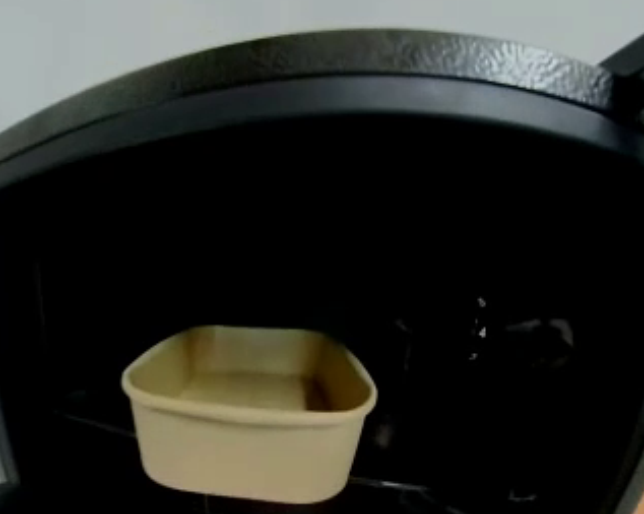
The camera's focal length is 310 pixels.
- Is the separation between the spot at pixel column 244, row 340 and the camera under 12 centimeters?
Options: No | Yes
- No
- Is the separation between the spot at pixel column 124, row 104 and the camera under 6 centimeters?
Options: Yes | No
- No
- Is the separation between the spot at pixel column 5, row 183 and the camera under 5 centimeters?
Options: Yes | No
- No
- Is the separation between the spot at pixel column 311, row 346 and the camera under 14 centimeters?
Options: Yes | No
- No
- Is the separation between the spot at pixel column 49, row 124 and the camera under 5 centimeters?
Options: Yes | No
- No
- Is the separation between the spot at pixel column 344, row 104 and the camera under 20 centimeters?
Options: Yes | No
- Yes
